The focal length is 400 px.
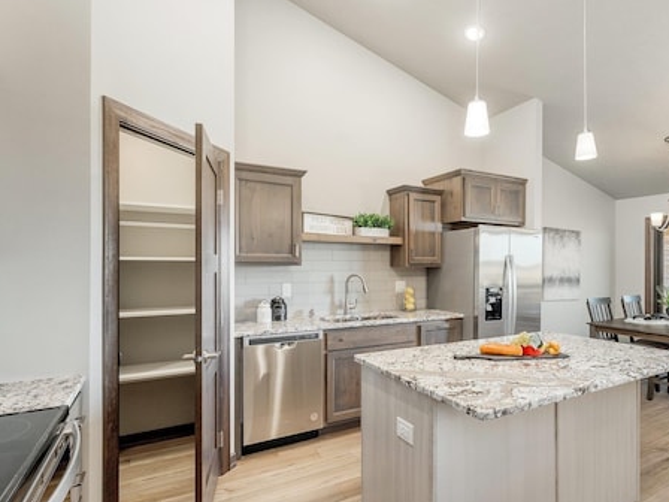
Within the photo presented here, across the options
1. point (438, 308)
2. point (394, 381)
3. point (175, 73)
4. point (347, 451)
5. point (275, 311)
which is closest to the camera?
point (394, 381)

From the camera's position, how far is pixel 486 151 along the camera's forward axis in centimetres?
494

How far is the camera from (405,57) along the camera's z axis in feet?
14.1

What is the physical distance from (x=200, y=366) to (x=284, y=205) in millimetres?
1823

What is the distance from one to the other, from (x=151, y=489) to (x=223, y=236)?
5.42 feet

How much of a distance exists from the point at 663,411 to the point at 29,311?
479cm

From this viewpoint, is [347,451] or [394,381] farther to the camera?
[347,451]

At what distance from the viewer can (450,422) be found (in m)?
1.53

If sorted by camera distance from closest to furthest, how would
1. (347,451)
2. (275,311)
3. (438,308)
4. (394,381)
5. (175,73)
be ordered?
1. (394,381)
2. (175,73)
3. (347,451)
4. (275,311)
5. (438,308)

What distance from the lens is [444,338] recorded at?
379 centimetres

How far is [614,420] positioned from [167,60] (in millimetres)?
3148

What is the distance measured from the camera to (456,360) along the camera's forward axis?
6.40ft

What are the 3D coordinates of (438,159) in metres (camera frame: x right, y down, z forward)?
(1.27, -1.10, 4.72)

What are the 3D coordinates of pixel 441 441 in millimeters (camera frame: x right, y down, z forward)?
(423, 743, 1512)

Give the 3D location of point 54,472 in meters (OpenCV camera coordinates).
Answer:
(-0.85, 0.68, 1.33)

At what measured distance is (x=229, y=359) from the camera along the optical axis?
2.93 meters

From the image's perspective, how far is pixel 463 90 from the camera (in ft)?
14.9

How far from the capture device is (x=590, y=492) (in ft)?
6.22

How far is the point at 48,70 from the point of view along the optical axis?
6.37 feet

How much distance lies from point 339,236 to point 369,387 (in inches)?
78.1

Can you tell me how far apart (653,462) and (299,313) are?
300 cm

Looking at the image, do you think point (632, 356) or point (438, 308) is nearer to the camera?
point (632, 356)

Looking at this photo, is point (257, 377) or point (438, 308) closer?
point (257, 377)
